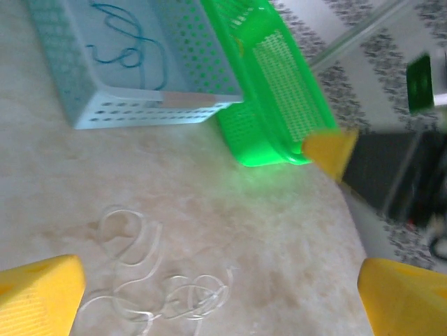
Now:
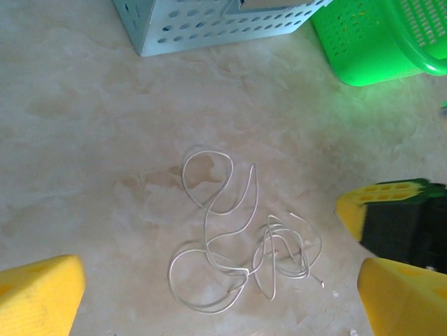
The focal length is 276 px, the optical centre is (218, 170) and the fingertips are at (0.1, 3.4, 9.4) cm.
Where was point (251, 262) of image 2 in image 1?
[155, 309]
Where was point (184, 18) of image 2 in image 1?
[114, 107]
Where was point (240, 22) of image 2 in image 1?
[159, 113]
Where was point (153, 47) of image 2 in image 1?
[85, 123]
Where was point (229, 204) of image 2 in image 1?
[138, 256]
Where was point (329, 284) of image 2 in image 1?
[222, 330]
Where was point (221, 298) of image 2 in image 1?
out of view
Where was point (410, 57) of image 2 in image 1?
[277, 151]
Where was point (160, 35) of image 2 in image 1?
[93, 116]
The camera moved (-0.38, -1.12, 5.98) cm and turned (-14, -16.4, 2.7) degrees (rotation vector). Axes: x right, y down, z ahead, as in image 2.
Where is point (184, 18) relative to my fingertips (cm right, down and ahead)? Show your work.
Same point in image 1: (114, 107)
Lens distortion: small, but the point shifts too little to triangulate reliably
Depth by eye ≈ 19.6 cm
Right of the camera = (x − centre x) × depth ÷ focal length = (184 − 218) × 19.6 ÷ 276 = -2.4 cm
Down from the camera = (y − centre y) × depth ÷ focal length = (18 − 170) × 19.6 ÷ 276 = -10.8 cm
Offset = (right, down, depth) − fingertips = (-2.4, -10.8, 19.6) − (0.1, 3.4, 9.4) = (-2.5, -14.2, 10.2) cm
Between the fingers? no
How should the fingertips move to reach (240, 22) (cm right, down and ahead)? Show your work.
Same point in image 1: (159, 113)
Lens distortion: small, but the point shifts too little to triangulate reliably
Depth by eye ≈ 23.8 cm
Right of the camera = (x − centre x) × depth ÷ focal length = (240 − 218) × 23.8 ÷ 276 = 1.9 cm
Down from the camera = (y − centre y) × depth ÷ focal length = (22 − 170) × 23.8 ÷ 276 = -12.8 cm
Offset = (right, down, depth) − fingertips = (1.9, -12.8, 23.8) − (0.1, 3.4, 9.4) = (1.8, -16.2, 14.4) cm
Between the fingers? no
